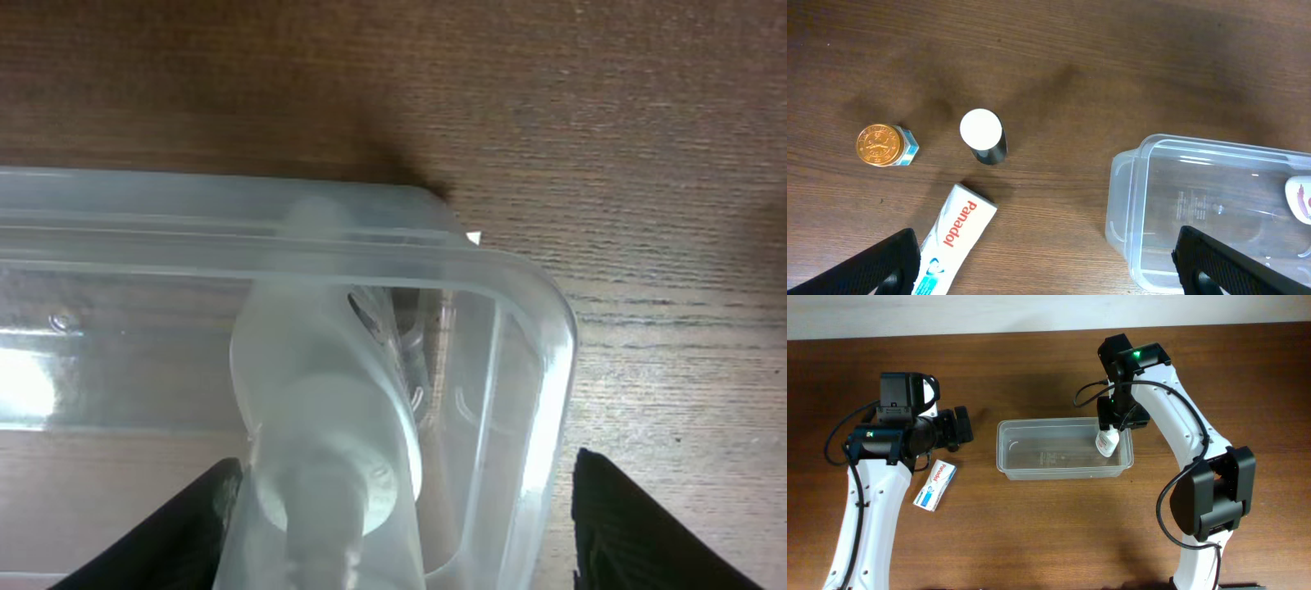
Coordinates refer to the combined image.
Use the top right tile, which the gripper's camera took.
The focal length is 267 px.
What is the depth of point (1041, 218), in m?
0.306
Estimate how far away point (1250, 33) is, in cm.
36.4
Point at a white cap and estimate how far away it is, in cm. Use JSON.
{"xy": [981, 135], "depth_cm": 19.7}
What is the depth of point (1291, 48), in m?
0.372
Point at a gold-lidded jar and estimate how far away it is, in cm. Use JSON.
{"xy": [884, 145], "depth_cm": 24.2}
